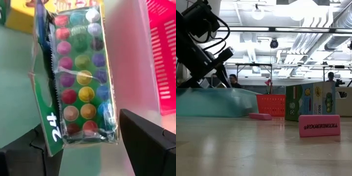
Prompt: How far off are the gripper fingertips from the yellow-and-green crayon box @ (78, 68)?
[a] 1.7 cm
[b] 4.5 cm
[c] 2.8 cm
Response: b

